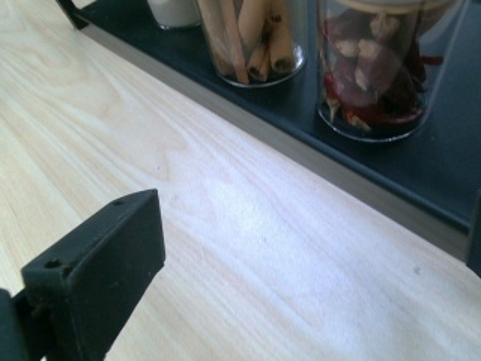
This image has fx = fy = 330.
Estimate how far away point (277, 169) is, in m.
0.184
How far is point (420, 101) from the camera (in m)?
0.160
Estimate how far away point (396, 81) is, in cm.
14.7
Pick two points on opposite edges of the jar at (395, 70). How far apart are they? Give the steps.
Physical size ≈ 5.6 cm
Edge pixels: (319, 70), (441, 70)
Size in the image = 441 - 319 = 122 px
